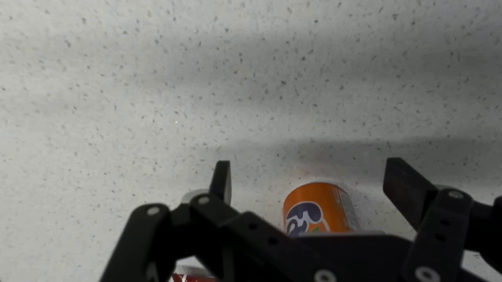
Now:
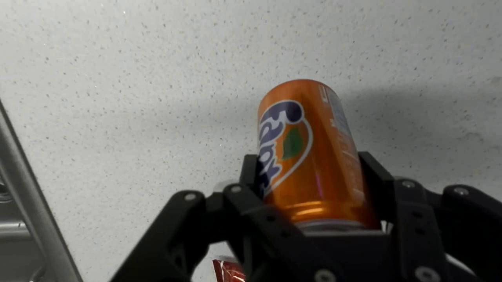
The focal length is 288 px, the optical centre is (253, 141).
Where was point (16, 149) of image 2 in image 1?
out of view
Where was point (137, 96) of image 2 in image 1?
[28, 34]
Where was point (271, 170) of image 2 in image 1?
moved
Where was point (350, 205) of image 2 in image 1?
moved
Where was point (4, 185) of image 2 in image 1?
out of view
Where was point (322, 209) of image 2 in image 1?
moved
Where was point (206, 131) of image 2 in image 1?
[152, 100]
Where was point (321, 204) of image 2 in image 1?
moved
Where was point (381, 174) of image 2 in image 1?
on the gripper
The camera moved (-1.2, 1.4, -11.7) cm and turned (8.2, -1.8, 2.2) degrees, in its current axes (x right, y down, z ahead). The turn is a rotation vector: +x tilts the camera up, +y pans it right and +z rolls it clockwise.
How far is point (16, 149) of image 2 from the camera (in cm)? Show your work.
Match in image 1: out of view, so can't triangulate
Estimated depth ~ 34.4 cm
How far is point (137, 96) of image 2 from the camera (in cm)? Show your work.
Match in image 1: (28, 34)
Lens distortion: small
Without the rotation = (28, 34) rotated by (-8.2, 1.8, -2.2) degrees = (48, 89)
Disparity in x = 48 - 137 = -89 px
Pixels from centre = 48 - 253 = -205 px
Depth = (focal length * move right - pixels from centre * move ahead) / disparity = (288 * (-1.2) - (-205) * (-11.7)) / (-89) = (-345.6 - 2398.5) / (-89) = -2744.1 / (-89) = 30.8 cm
